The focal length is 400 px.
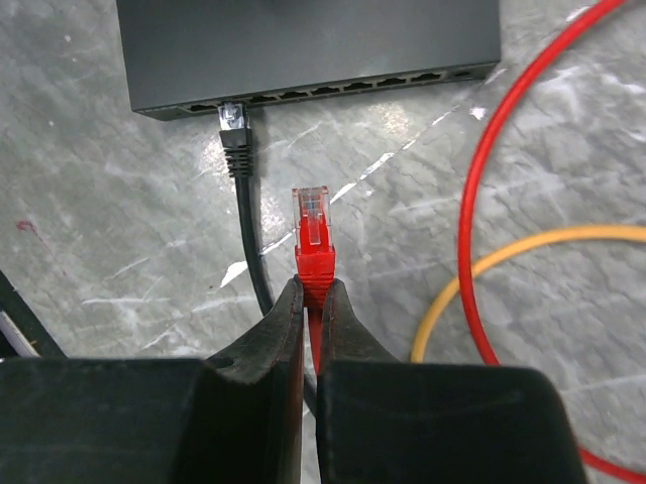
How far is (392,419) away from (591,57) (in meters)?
0.201

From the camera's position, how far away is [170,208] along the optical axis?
8.11 inches

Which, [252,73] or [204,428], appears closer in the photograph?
[204,428]

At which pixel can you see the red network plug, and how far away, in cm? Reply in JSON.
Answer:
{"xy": [311, 216], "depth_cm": 12.9}

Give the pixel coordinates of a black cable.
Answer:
[239,151]

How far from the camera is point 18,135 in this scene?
8.40 inches

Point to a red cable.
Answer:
(474,182)

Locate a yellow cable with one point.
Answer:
(507, 250)

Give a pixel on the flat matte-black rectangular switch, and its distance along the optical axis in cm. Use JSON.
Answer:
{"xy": [304, 45], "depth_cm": 16.2}

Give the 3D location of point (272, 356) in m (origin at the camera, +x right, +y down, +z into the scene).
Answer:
(-0.011, 0.023, 0.077)

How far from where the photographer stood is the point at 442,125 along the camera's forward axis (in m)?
0.183

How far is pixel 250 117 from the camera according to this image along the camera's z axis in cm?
19.4

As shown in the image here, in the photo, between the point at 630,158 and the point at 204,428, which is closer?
the point at 204,428

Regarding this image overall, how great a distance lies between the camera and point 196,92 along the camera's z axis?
0.171m

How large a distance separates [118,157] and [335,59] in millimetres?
126

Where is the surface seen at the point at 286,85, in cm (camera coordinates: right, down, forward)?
(-1.8, -6.4, 16.5)

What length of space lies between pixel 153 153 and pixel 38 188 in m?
0.072

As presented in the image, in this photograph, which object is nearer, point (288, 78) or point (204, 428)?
point (204, 428)

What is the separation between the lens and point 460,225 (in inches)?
6.95

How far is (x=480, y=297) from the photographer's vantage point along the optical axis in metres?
0.190

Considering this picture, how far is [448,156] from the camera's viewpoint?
18.4 centimetres

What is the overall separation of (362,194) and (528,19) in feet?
0.345
